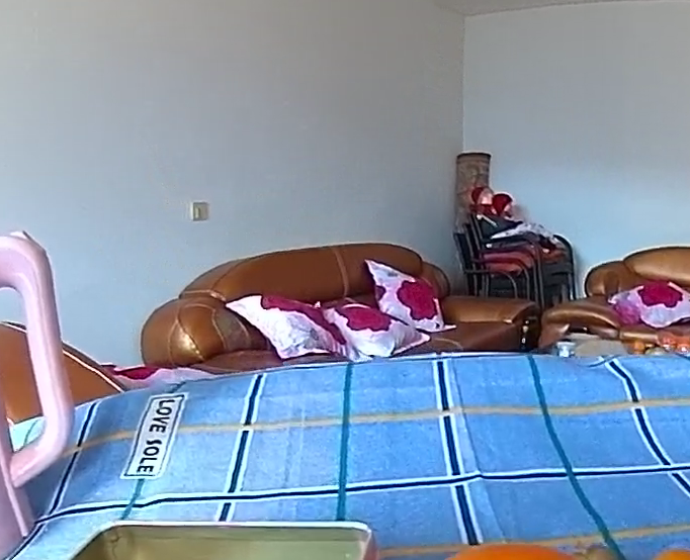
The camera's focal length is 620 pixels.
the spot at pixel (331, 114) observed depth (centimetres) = 363.0
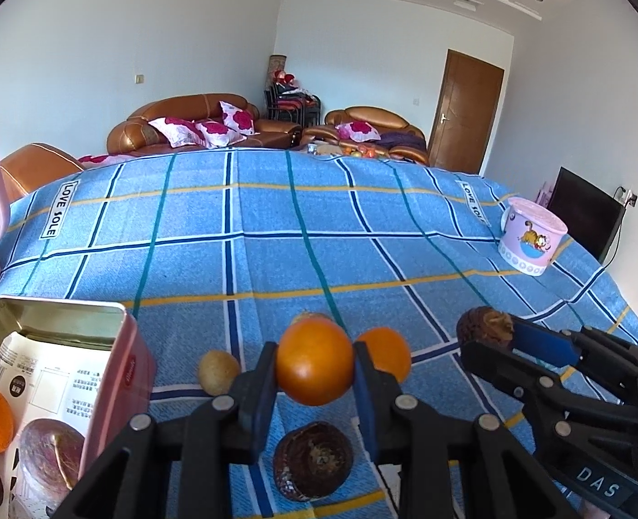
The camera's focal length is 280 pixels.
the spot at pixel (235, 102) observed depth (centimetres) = 278.6
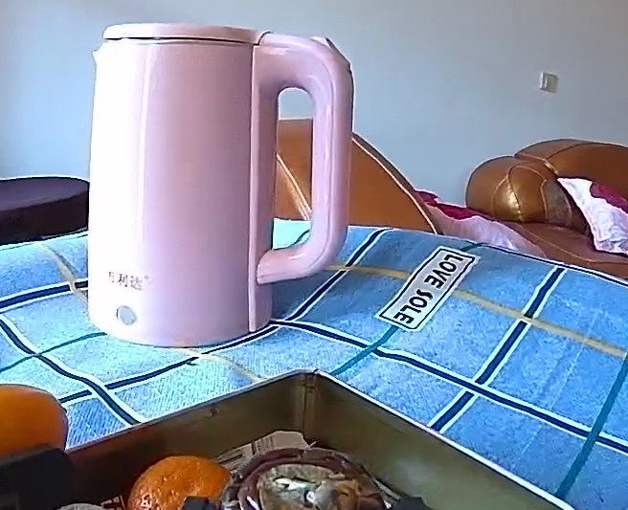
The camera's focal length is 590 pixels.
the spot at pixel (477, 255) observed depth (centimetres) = 45.3
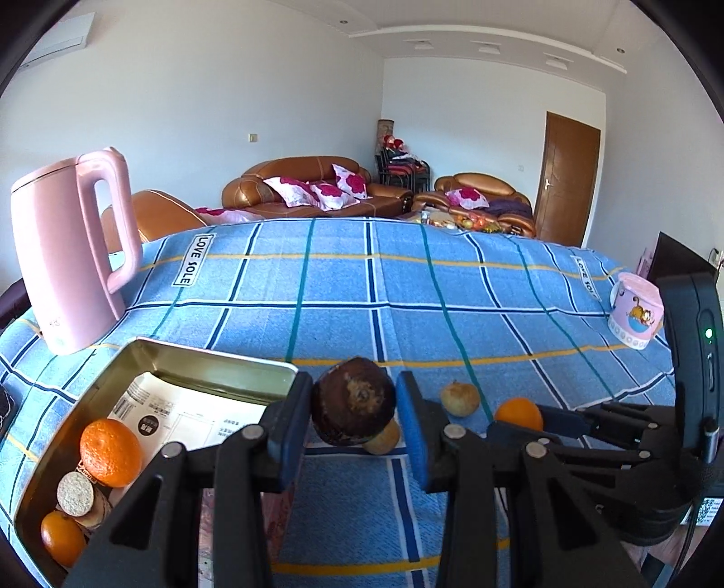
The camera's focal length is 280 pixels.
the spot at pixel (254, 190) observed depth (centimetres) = 204.5
